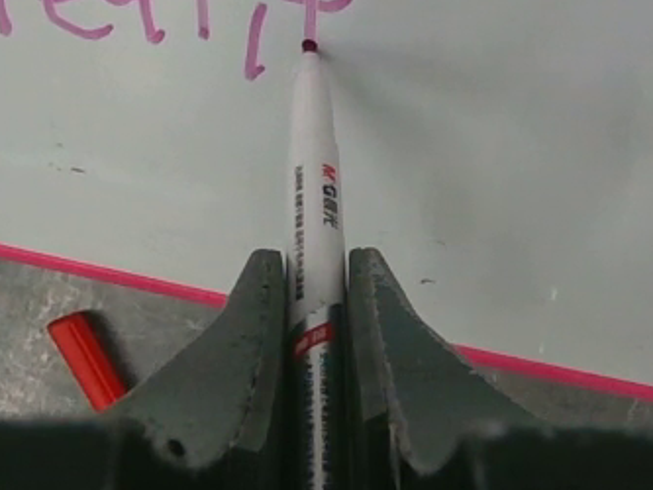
### Quick one: depth of pixel x=422, y=161, in cm? Round it.
20 cm

### Find the real distance, not the image one, between pixel x=189, y=285 and pixel x=385, y=81. In cm, please. Round it.
10 cm

### I'd like to know which is nearer the camera: pixel x=93, y=261 or pixel x=385, y=81.
Pixel x=385, y=81

### Any idea how far pixel x=30, y=91 is from pixel x=642, y=153, in cm? Round it.
15 cm

